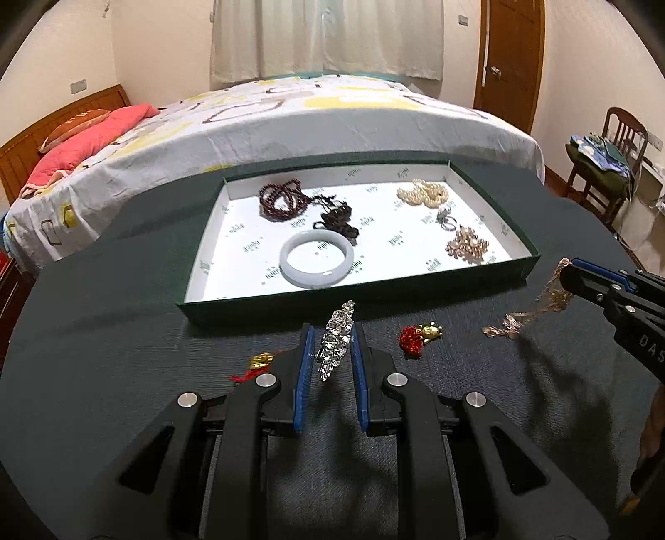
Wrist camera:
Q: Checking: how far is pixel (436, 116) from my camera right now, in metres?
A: Around 0.444m.
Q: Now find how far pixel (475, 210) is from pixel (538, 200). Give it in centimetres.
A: Roughly 21.4cm.
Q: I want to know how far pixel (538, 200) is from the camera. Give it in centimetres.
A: 35.3cm from the camera.
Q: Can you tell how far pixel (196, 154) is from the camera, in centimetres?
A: About 44.9cm.
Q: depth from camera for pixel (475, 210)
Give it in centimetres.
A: Pixel (475, 210) sits about 29.2cm away.
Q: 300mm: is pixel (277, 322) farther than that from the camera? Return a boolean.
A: false
